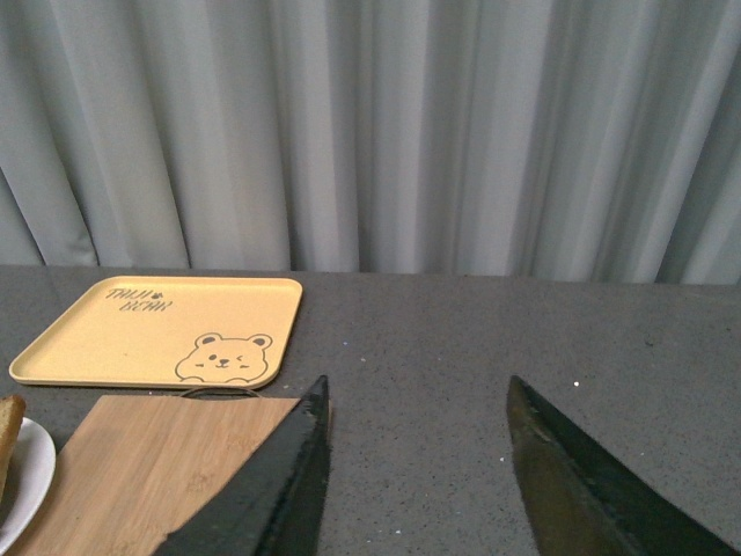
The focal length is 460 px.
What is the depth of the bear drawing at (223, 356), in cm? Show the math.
True span ≈ 9.5 cm
Edges: (186, 356), (264, 358)
Span in pixels = √((264 - 186)² + (358 - 356)²) = 78 px
Depth = focal length · true span / span in pixels = 460 · 9.5 / 78 = 56.0 cm
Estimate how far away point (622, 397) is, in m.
0.49
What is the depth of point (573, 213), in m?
0.68
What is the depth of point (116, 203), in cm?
67.1
